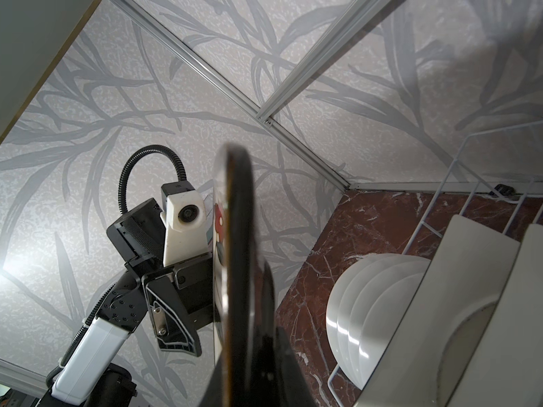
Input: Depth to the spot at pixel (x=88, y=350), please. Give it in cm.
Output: About 30.4 cm from the camera.
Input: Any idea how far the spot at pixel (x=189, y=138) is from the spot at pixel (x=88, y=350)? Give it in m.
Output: Around 0.577 m, point to point.
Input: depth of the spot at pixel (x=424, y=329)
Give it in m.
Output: Around 0.208 m.
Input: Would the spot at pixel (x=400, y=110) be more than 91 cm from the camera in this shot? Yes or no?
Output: no
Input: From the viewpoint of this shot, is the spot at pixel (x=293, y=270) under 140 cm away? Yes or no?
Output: yes
